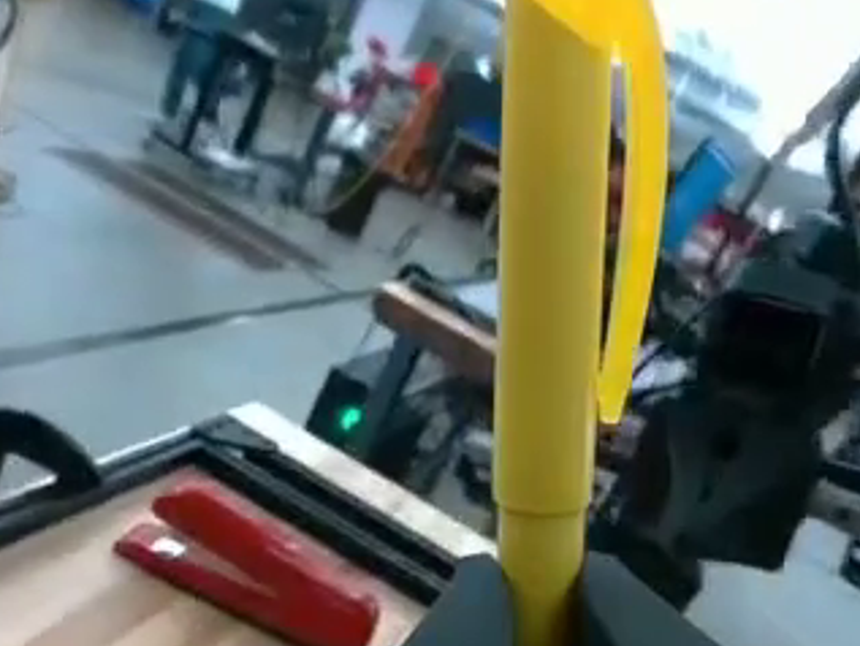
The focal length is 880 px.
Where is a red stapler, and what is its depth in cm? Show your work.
Pixel: (226, 552)
Edges: (155, 514), (376, 624)
Size in the image = √((376 - 155)² + (624 - 514)²) = 247 px
Actual size ≈ 16.5 cm
Depth = focal length × actual size / size in the image = 880 × 16.5 / 247 = 58.8 cm
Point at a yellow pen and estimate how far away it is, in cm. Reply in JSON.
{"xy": [581, 20], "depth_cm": 8.0}
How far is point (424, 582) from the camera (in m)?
0.72
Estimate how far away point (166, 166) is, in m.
5.46
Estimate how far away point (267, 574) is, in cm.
58.5
